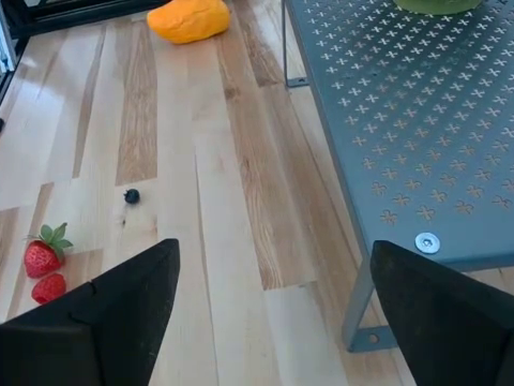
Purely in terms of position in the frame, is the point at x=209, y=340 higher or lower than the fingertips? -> Lower
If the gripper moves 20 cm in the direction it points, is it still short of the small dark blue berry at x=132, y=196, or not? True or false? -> True
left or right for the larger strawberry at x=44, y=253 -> left
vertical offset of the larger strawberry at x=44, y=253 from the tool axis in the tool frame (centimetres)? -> 9.8 down
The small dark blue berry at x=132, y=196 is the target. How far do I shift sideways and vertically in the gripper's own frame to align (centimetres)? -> 12.6 left, 7.0 down
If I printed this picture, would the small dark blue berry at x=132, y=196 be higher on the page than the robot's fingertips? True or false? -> True
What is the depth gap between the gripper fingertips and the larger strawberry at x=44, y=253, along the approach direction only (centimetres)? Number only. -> 17.0
